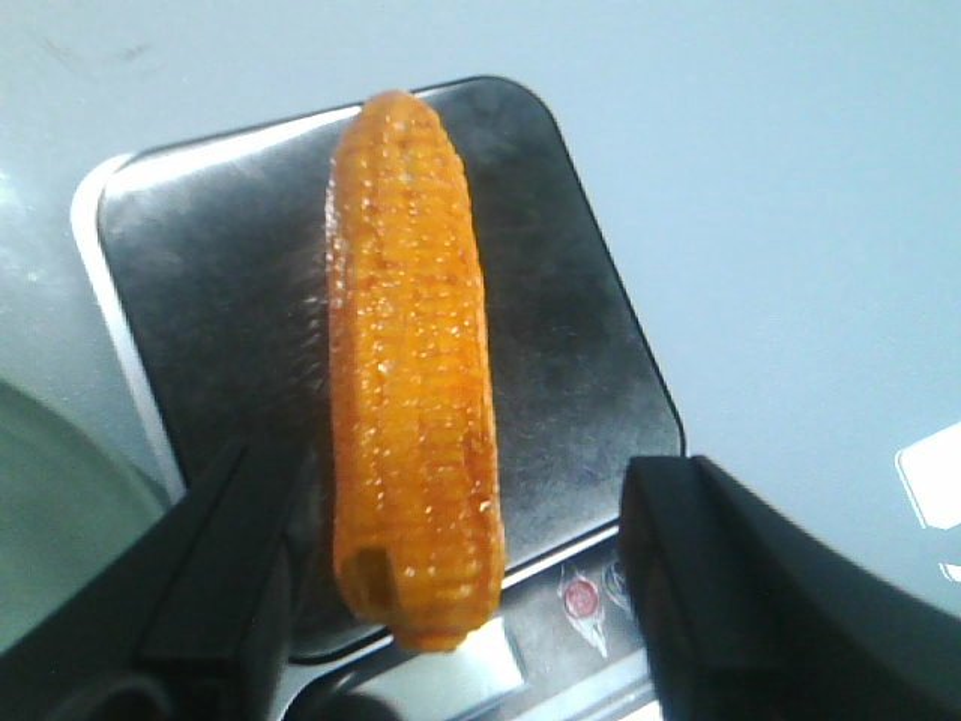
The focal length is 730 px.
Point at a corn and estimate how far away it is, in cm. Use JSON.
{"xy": [418, 532], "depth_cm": 15.5}
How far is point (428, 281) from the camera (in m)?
0.169
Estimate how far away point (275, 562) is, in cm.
8.6
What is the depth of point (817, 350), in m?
0.289
